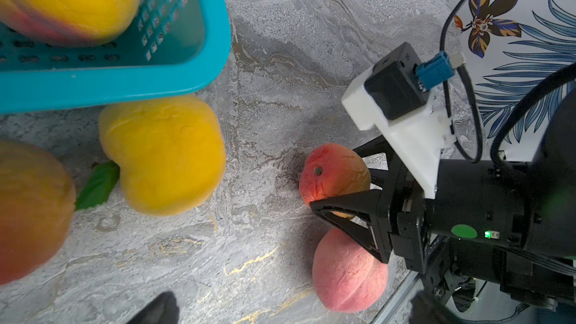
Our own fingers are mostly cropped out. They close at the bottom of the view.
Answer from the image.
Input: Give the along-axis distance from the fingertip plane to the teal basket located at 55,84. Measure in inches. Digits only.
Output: 1.3
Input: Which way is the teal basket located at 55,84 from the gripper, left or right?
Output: left
